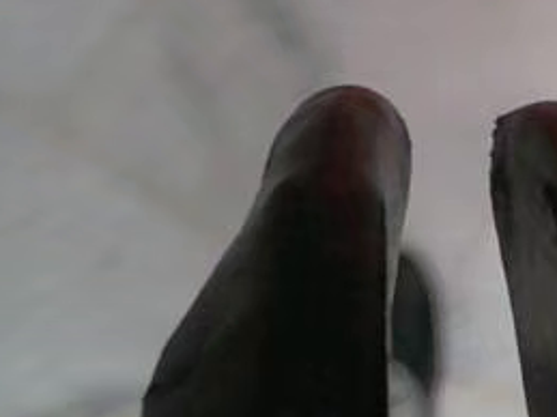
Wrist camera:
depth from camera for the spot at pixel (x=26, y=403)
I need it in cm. It's about 70.6 centimeters away.
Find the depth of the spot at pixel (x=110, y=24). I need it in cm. The depth is 69.0 centimeters.
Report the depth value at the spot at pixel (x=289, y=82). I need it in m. That's 0.659 meters.
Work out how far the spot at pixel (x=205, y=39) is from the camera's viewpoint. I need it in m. The spot at pixel (x=205, y=39) sits about 0.672 meters away.
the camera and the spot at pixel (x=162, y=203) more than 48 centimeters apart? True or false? True
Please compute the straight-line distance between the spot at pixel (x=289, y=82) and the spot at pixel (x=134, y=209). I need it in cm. Around 14.9 centimeters.
